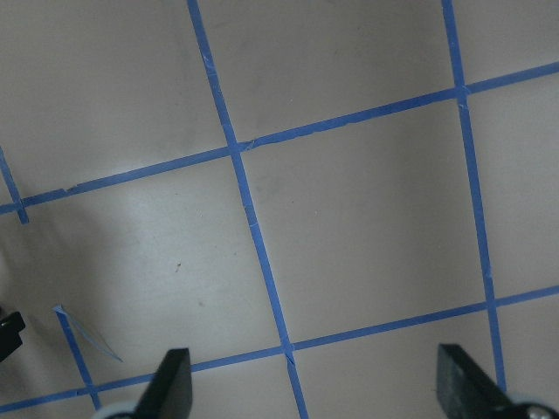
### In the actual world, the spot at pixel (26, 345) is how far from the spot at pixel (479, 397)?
531mm

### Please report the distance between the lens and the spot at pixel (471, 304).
465mm

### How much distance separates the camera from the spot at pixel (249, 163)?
433mm

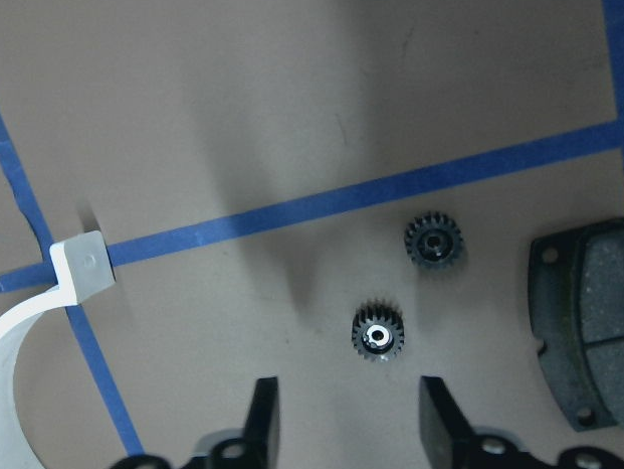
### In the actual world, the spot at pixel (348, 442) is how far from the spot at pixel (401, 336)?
63mm

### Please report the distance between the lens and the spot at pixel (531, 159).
174mm

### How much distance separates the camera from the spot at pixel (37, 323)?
223mm

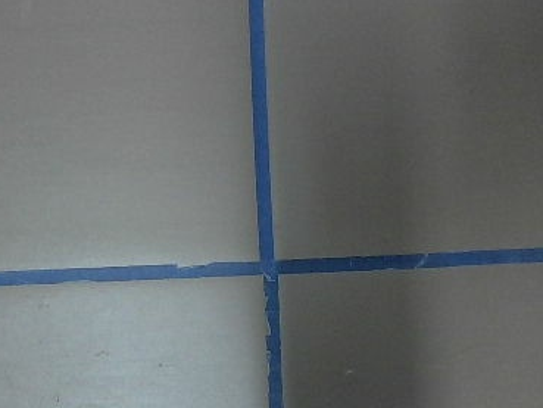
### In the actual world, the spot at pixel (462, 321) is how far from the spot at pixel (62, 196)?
288mm

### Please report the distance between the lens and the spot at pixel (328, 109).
470mm

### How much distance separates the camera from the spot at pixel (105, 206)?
466mm

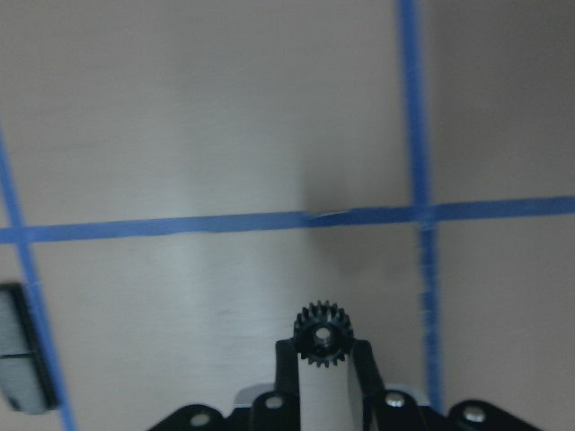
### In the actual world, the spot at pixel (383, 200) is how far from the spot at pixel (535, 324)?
114mm

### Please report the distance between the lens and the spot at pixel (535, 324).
238mm

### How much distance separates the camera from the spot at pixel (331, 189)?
232mm

